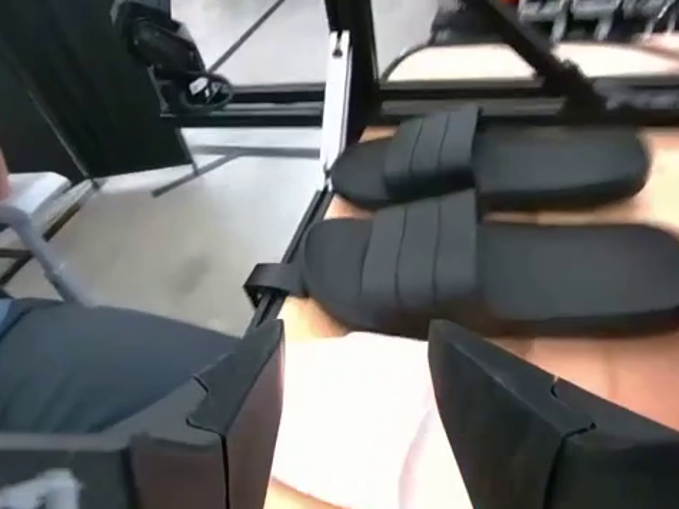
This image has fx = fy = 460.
Question: Distance, the surface at (645, 349) to the surface at (389, 235)?
Answer: Approx. 175 mm

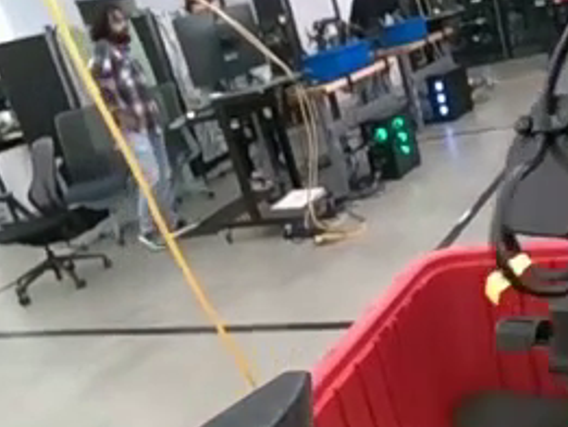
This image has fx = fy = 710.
Question: Distance, the surface at (33, 288) to the surface at (53, 410)?
Answer: Approx. 2135 mm

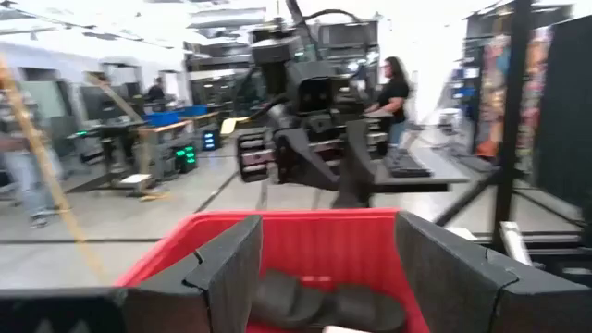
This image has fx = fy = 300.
Question: Distance, the surface at (143, 157) to the surface at (80, 299)?
Answer: Approx. 4796 mm

